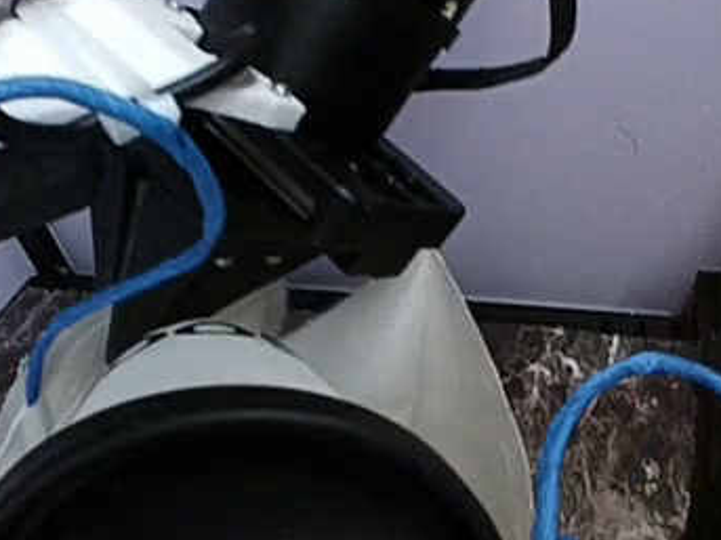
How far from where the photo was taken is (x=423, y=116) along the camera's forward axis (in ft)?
1.865

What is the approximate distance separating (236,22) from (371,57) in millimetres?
31

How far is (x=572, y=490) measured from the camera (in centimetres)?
44.1

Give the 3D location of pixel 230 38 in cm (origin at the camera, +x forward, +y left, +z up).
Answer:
(15.3, 2.8, 5.2)

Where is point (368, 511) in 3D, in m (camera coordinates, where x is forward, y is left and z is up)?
(0.085, -0.002, -0.029)

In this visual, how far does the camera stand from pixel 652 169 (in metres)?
0.525

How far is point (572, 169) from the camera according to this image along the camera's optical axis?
55.0cm

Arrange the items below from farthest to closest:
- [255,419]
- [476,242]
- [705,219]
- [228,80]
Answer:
[476,242]
[705,219]
[228,80]
[255,419]

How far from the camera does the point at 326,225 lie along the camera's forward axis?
14.7 cm

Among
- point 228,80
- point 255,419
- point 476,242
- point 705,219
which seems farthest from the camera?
point 476,242

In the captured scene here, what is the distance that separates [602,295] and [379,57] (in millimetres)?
508

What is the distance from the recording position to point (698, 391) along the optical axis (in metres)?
0.472

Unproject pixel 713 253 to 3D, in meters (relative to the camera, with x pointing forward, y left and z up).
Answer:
(0.550, -0.292, 0.017)

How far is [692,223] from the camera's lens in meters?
0.541

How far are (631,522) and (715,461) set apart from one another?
2.65 inches

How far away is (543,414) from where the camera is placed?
0.495m

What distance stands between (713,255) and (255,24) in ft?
1.668

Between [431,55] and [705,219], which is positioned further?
[705,219]

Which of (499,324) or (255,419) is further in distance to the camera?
(499,324)

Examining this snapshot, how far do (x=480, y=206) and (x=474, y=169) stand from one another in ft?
0.122

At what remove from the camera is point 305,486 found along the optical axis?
85mm

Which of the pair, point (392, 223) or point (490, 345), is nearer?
point (392, 223)

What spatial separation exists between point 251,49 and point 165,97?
26 millimetres
